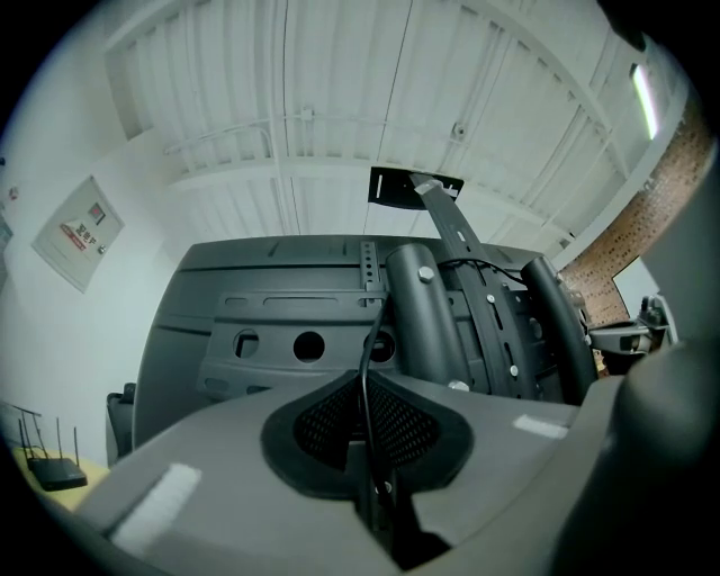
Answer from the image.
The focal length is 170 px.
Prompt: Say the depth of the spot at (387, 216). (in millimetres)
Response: approx. 1745 mm

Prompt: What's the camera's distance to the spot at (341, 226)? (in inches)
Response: approx. 72.2 in

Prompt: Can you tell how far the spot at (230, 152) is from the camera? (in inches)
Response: approx. 39.1 in

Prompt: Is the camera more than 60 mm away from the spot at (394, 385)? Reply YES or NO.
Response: YES

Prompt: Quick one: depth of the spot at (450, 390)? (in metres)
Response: approx. 0.071 m

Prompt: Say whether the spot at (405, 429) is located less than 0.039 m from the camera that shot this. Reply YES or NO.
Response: NO

